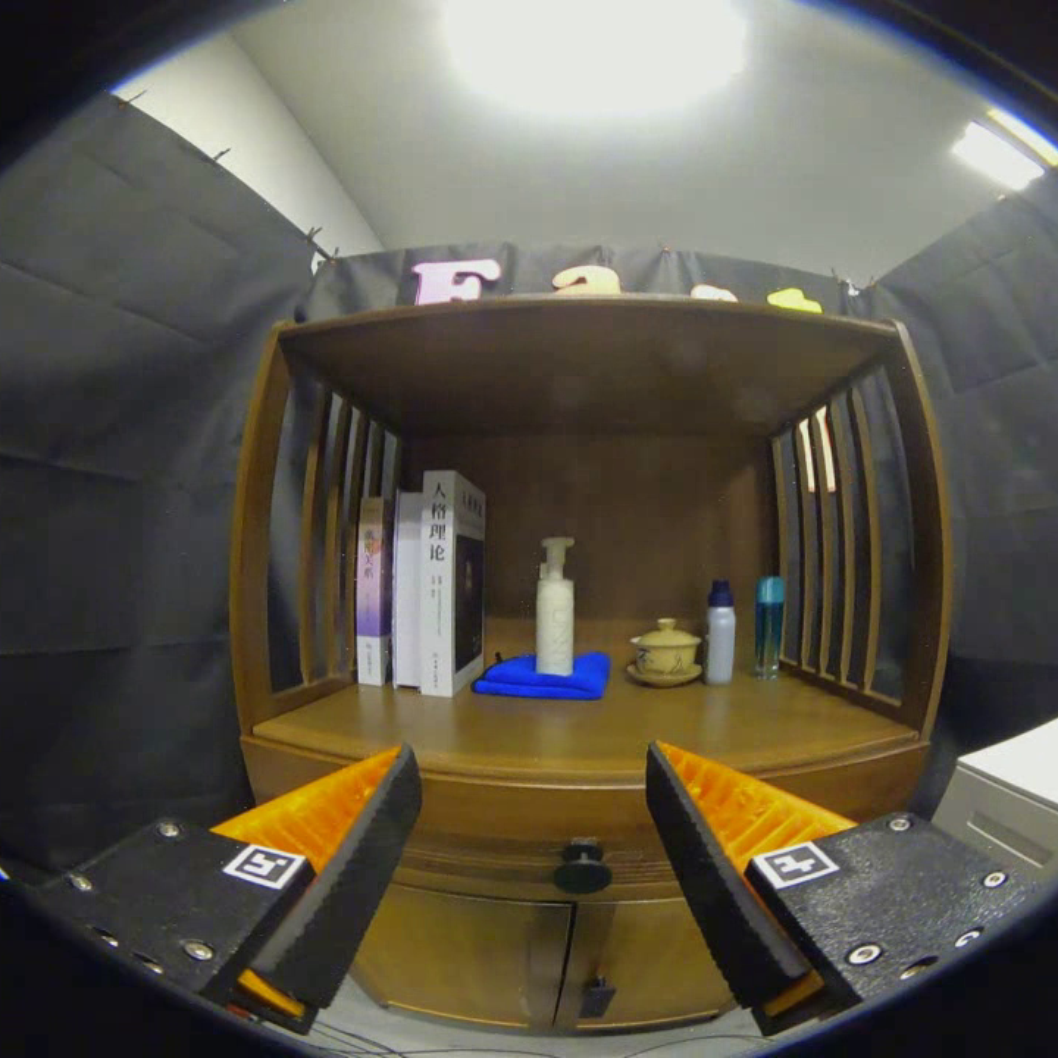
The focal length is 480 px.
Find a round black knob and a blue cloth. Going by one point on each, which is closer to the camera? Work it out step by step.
Round black knob: pixel (581, 876), depth ≈ 24.0 cm
Blue cloth: pixel (515, 678), depth ≈ 49.3 cm
Compare the depths: 24.0 < 49.3
Closer to the camera: round black knob
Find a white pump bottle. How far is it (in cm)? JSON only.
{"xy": [554, 589], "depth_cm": 53.7}
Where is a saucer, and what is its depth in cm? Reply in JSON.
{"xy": [678, 678], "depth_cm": 49.7}
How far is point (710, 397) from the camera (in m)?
0.48
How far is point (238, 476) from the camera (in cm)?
31.7
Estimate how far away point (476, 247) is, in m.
1.42
